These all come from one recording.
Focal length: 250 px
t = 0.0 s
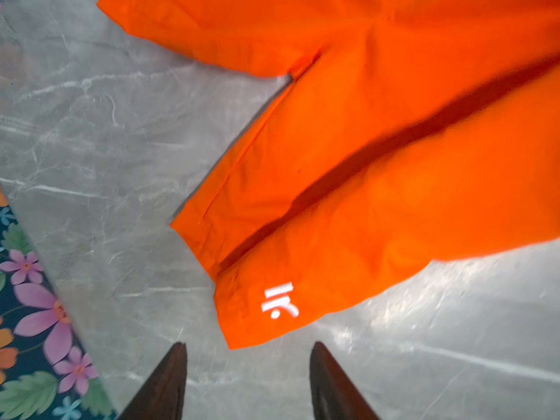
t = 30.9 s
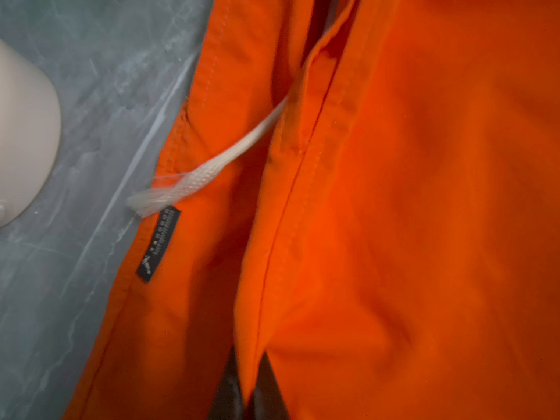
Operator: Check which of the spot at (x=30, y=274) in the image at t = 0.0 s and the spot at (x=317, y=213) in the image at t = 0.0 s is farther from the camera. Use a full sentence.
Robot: From the camera's viewpoint, the farther of the spot at (x=30, y=274) in the image at t = 0.0 s and the spot at (x=317, y=213) in the image at t = 0.0 s is the spot at (x=30, y=274) in the image at t = 0.0 s.
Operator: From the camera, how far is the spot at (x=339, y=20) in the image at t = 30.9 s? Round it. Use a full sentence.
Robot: From the lens, the spot at (x=339, y=20) in the image at t = 30.9 s is about 0.11 metres away.
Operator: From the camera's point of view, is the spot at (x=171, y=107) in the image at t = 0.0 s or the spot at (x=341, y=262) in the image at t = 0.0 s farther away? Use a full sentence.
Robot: Of the spot at (x=341, y=262) in the image at t = 0.0 s and the spot at (x=171, y=107) in the image at t = 0.0 s, the one sitting further away is the spot at (x=171, y=107) in the image at t = 0.0 s.
